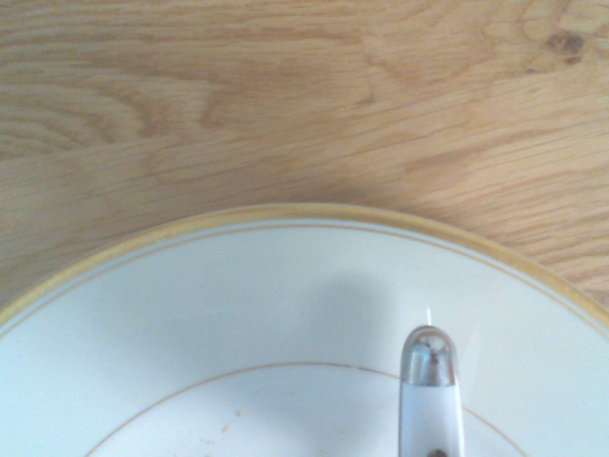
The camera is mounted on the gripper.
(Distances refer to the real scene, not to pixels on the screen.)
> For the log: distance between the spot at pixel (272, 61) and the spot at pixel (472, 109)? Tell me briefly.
Estimated: 0.066 m.
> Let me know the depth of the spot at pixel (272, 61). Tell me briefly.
Roughly 0.186 m.
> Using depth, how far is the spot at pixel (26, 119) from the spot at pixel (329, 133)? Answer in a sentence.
It's about 0.094 m.
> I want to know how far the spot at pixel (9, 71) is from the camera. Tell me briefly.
About 0.183 m from the camera.
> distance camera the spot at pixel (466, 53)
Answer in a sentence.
It's 0.187 m away.
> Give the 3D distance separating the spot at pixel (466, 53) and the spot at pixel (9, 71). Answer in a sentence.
They're about 0.145 m apart.
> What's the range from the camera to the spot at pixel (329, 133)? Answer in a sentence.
It's 0.185 m away.
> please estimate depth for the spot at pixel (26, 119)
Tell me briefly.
About 0.180 m from the camera.
